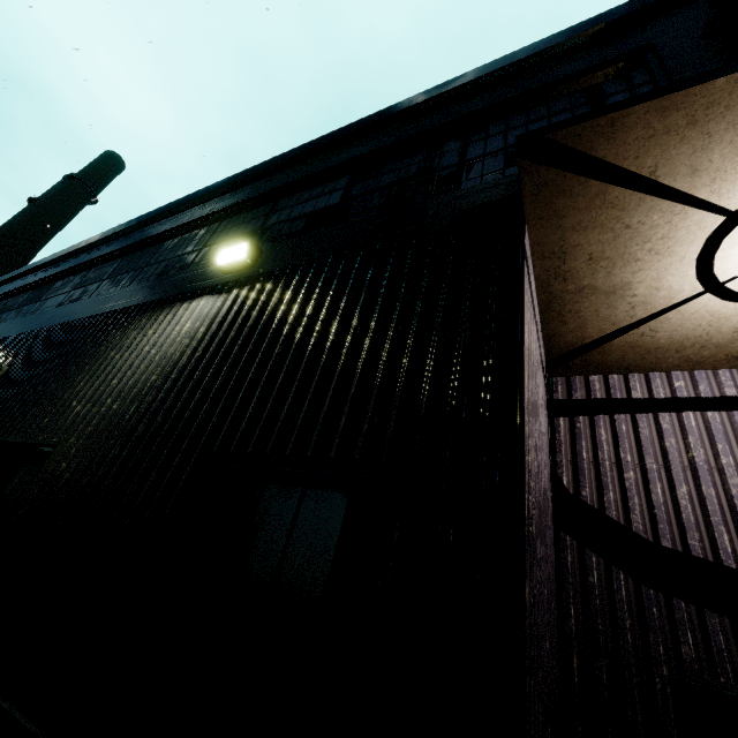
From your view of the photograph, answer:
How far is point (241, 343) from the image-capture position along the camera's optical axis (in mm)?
3188

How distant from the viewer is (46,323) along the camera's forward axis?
617cm

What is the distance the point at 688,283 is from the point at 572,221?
3.40ft

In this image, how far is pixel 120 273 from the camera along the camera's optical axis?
657cm

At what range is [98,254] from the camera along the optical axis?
24.8 feet

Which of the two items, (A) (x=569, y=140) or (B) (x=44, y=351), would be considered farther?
(B) (x=44, y=351)

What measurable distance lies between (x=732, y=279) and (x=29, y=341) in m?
8.74

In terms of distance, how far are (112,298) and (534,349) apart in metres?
5.81

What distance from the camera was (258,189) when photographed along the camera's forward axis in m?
5.53

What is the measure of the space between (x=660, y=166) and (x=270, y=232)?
13.1ft

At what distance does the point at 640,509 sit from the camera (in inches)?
117

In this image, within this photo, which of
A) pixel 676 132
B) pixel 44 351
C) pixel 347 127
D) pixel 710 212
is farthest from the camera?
pixel 44 351

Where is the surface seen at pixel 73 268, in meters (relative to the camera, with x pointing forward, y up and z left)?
(8.01, 2.19, 6.42)

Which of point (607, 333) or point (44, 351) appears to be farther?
point (44, 351)

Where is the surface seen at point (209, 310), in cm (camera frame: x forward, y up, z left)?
(383, 60, 166)

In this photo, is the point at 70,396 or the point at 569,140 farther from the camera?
the point at 70,396

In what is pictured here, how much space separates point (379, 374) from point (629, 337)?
244 centimetres

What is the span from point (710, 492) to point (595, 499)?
0.78 metres

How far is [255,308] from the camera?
11.3 feet

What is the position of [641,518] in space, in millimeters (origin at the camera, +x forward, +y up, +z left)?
(2938, -1189, -2171)

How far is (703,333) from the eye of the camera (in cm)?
304

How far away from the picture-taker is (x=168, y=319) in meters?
4.13

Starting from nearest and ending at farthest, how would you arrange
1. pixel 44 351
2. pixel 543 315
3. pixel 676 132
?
1. pixel 676 132
2. pixel 543 315
3. pixel 44 351
